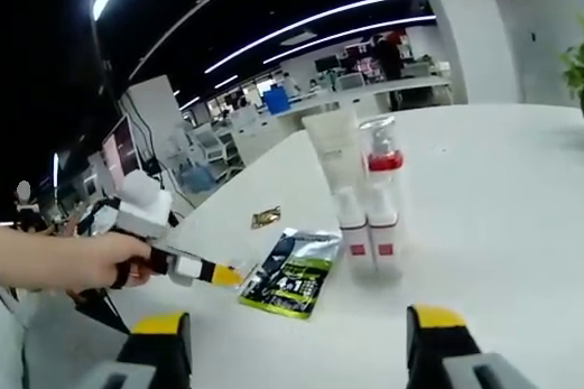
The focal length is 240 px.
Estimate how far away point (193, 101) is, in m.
4.813
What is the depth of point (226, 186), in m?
0.801
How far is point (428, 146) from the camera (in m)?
0.531
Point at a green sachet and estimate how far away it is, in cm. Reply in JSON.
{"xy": [293, 268], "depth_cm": 32.3}
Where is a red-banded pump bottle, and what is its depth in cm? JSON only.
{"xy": [385, 161], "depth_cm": 22.7}
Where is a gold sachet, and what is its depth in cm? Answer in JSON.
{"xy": [265, 215], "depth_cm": 50.3}
